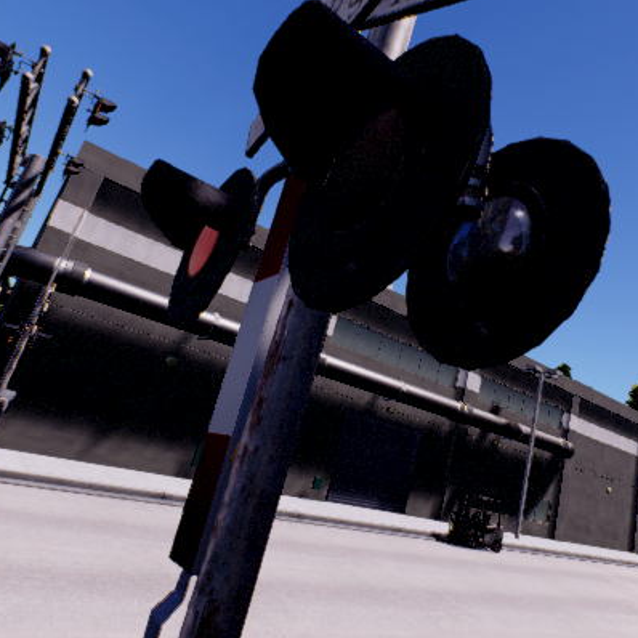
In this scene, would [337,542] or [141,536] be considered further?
[337,542]

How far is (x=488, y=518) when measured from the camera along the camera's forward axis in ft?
76.8

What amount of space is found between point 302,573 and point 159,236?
14214 mm

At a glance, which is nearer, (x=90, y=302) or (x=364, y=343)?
(x=90, y=302)

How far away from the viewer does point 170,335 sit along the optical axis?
21.5 m

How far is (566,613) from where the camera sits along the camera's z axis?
1428cm

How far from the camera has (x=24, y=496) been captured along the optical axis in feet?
46.2

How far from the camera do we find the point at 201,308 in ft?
6.82

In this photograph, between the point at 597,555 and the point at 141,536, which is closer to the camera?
the point at 141,536

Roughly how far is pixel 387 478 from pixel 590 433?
1919cm

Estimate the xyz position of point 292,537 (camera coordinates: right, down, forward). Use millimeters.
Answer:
(-687, 6648, 16262)

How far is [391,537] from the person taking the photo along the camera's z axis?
20.6 m

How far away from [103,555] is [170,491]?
24.2ft

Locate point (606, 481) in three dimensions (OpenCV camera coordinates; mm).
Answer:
(22086, 12481, 37145)

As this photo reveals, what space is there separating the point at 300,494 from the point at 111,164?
15937 mm

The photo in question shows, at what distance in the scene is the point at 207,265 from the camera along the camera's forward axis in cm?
219

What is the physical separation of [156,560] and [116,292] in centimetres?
1068

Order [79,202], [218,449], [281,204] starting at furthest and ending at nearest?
[79,202], [281,204], [218,449]

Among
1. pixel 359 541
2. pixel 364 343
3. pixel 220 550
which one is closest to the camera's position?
pixel 220 550

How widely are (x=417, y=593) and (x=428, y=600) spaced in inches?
16.7

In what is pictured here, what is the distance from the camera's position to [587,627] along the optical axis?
1315 centimetres

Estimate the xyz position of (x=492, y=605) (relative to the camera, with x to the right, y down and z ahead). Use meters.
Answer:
(4.63, 7.52, 13.35)

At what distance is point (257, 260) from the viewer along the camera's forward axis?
2354 cm
